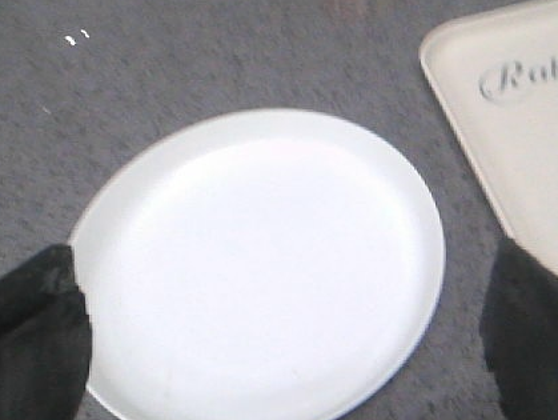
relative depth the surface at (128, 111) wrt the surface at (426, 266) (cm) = 11.7
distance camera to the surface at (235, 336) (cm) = 31.6
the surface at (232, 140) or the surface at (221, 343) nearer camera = surface at (221, 343)
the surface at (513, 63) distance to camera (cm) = 38.6
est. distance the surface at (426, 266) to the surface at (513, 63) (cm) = 15.5
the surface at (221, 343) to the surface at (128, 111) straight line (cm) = 18.3
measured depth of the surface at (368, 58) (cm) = 41.8
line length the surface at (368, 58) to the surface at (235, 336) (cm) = 20.4
